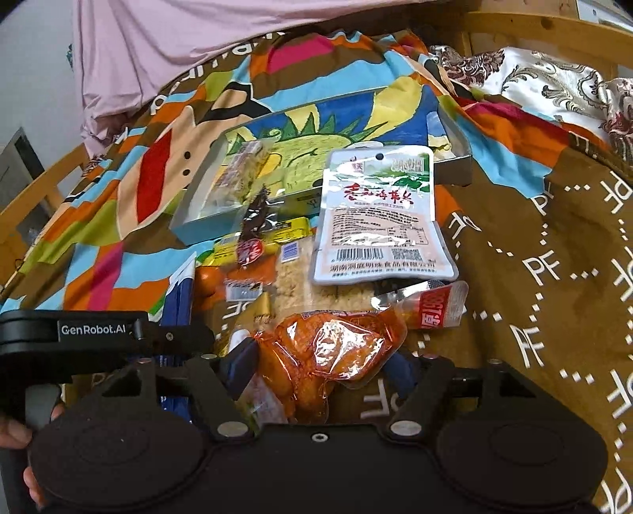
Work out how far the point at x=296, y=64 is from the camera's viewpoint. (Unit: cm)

49.9 centimeters.

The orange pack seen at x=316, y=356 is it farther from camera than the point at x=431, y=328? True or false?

False.

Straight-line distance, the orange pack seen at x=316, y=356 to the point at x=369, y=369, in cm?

2.4 centimeters.

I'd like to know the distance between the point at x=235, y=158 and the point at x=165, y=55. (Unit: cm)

60.1 centimeters.

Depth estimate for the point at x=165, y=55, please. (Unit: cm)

59.1 centimeters.

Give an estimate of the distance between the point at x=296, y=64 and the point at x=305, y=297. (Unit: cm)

53.4 centimeters.

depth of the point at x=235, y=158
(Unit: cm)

39.5 centimeters.

